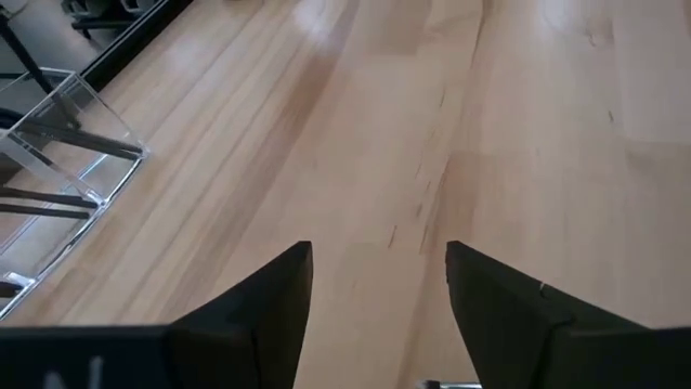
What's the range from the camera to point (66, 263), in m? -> 0.243 m
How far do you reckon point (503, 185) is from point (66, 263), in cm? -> 29.2 cm
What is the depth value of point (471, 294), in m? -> 0.087 m
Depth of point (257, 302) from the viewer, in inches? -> 2.6 in
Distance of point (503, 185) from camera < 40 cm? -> Yes
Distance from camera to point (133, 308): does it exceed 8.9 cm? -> Yes
